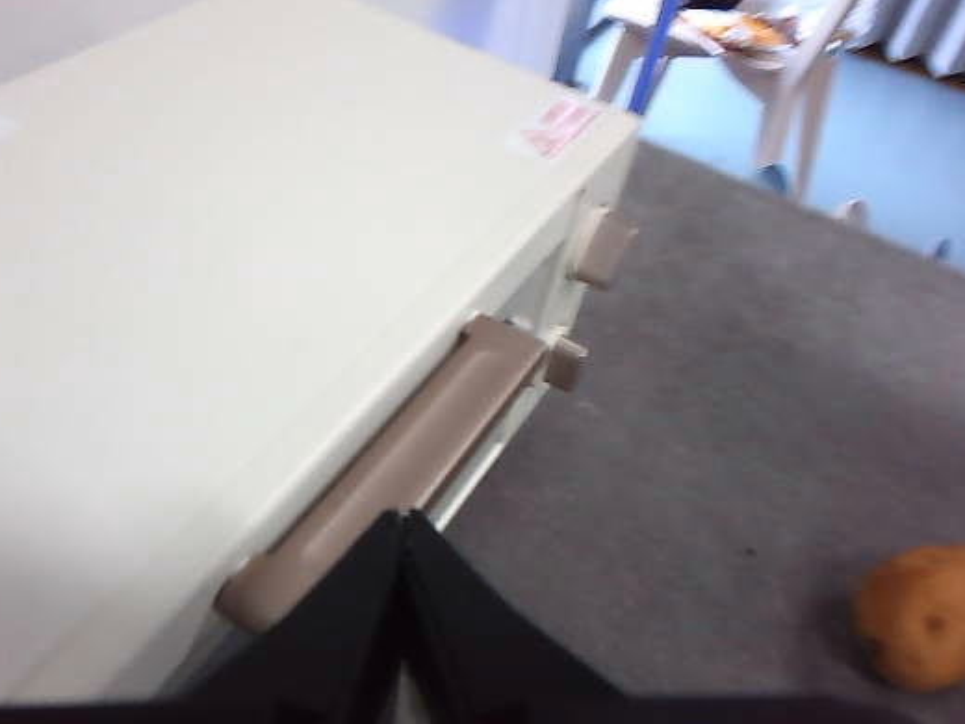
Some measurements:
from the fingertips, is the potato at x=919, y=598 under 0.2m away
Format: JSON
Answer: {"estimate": false}
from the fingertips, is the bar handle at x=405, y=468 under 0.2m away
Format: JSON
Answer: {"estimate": true}
